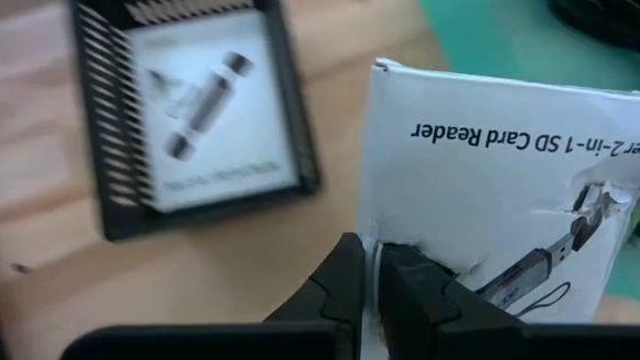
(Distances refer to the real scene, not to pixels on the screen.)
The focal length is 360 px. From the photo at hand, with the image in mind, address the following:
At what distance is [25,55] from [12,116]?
5.2cm

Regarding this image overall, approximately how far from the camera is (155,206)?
0.269m

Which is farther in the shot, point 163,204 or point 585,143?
point 163,204

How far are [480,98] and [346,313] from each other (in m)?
0.061

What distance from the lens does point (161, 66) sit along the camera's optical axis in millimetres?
300

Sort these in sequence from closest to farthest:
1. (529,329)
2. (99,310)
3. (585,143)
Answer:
(529,329)
(585,143)
(99,310)

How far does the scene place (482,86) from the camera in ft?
0.283

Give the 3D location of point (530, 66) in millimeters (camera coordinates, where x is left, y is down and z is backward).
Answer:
(-191, -103, -319)

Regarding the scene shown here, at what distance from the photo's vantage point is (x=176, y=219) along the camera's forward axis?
0.257m

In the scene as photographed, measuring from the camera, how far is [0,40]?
0.300 meters

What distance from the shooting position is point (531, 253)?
0.100 m

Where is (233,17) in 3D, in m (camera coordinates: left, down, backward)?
(0.075, -0.141, -0.318)

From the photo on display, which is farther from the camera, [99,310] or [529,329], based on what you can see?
[99,310]

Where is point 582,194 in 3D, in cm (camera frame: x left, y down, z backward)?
(-7.3, 0.4, -9.6)

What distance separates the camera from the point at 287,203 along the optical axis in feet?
0.949

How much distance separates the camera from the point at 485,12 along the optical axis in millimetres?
327

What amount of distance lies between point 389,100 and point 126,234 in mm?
221

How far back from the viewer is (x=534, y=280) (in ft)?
0.340

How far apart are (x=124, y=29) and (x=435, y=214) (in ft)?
1.016

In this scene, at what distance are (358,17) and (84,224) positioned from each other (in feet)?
0.926

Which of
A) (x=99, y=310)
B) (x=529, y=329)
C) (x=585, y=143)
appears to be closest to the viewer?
(x=529, y=329)

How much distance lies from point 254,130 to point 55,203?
159 mm

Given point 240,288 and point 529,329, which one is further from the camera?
point 240,288
